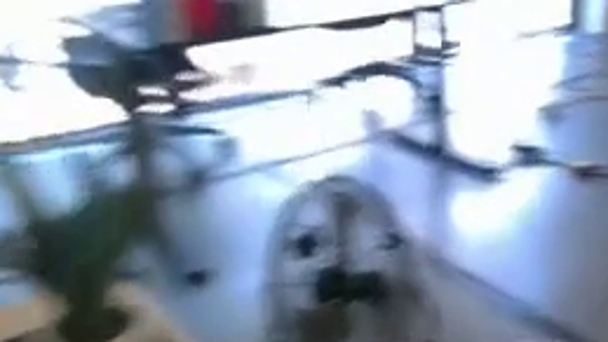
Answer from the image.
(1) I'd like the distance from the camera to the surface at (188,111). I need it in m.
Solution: The surface at (188,111) sits about 4.22 metres away.
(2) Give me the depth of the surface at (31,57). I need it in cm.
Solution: I'd say 372 centimetres.
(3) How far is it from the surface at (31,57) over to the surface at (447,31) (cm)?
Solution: approx 181 centimetres
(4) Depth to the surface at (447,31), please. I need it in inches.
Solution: Estimated at 137 inches.
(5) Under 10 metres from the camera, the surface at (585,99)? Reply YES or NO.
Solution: YES.
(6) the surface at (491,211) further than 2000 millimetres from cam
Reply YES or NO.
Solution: YES.
